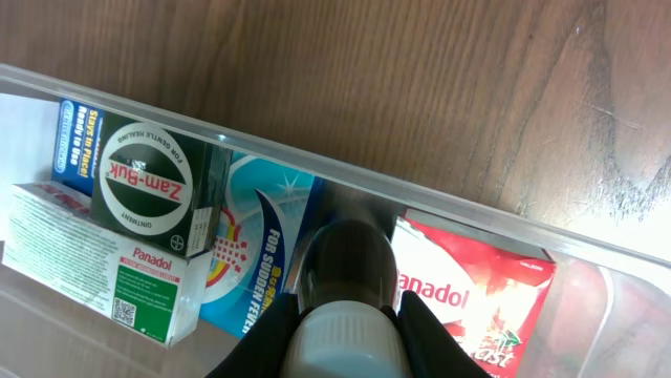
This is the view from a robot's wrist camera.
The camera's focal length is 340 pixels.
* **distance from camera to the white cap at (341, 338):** 6.6cm
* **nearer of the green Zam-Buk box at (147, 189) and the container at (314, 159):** the green Zam-Buk box
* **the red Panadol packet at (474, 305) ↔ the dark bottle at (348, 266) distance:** 9.2cm
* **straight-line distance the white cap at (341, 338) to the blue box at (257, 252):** 12.7cm
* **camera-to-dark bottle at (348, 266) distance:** 9.6cm
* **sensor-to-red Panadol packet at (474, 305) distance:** 15.7cm
